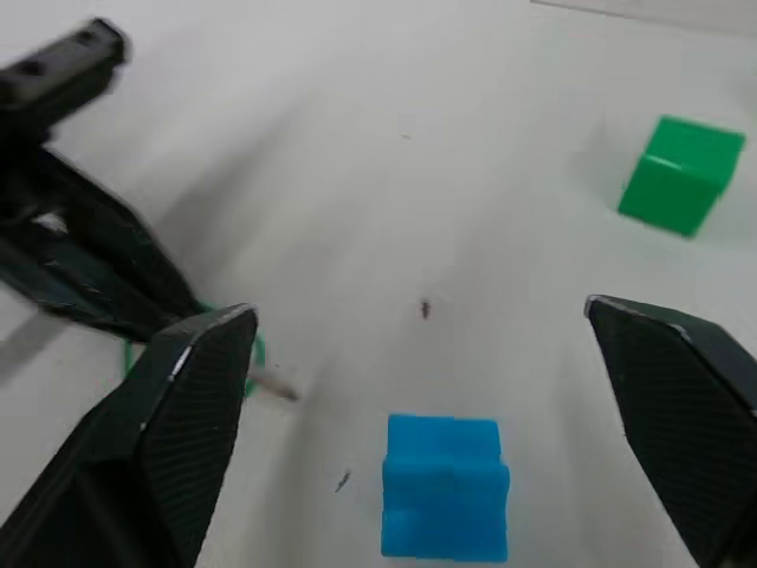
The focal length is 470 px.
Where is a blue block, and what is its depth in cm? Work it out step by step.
Pixel: (445, 472)
Opposite edges: (384, 486), (508, 490)
Span in the image = sqrt((508 - 384)^2 + (490 - 486)^2) = 124 px
Actual span: about 2.7 cm
Distance from the camera = focal length * actual span / span in the image = 470 * 2.7 / 124 = 10.2 cm
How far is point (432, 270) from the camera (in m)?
0.169
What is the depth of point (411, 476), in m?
0.102
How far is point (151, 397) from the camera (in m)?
0.062
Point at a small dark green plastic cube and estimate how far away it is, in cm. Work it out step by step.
Pixel: (687, 165)
Opposite edges: (661, 226), (702, 125)
Span in the image = sqrt((702 - 661)^2 + (226 - 125)^2) = 109 px
Actual span: about 3.8 cm
Distance from the camera = focal length * actual span / span in the image = 470 * 3.8 / 109 = 16.4 cm
